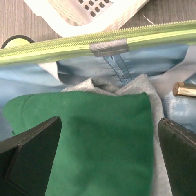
1. Distance of point (x=178, y=39) from the lens?
[A] 13.2 cm
[B] 58.2 cm
[C] 35.5 cm
[D] 21.6 cm
[A] 13.2 cm
2. Say the depth of the grey garment at (x=140, y=83).
[A] 32.9 cm
[B] 18.4 cm
[B] 18.4 cm
3. Find the depth of point (x=166, y=66).
[A] 74.8 cm
[B] 149.0 cm
[C] 37.6 cm
[D] 18.9 cm
[D] 18.9 cm
4. I'd like to know which is nearer the camera: point (x=43, y=160) or point (x=78, y=127).
[A] point (x=78, y=127)
[B] point (x=43, y=160)
[B] point (x=43, y=160)
